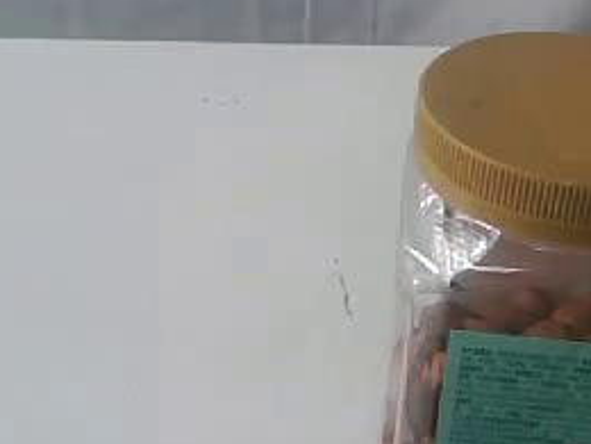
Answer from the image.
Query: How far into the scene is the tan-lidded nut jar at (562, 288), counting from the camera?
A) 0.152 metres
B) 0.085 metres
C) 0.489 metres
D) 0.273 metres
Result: D)
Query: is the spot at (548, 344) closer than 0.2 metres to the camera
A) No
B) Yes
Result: A)
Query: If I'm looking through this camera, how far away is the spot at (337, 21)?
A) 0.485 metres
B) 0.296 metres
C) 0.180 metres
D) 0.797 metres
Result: D)
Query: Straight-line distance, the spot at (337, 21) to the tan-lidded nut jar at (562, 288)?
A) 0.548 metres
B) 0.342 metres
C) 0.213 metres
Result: A)
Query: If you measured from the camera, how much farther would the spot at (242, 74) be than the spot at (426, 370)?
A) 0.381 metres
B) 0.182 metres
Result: A)
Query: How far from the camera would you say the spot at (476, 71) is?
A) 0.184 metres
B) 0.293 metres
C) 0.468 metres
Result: B)
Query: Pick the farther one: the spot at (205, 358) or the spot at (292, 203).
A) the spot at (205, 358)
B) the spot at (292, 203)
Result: B)
